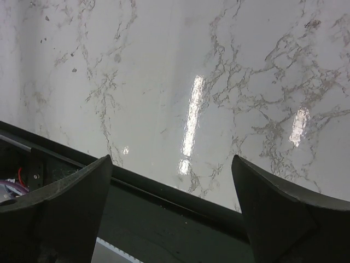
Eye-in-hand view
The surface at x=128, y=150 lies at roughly 33.6 cm from the camera.
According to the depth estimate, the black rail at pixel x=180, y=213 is 31.4 cm from the camera.
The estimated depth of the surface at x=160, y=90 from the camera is 29.6 cm.
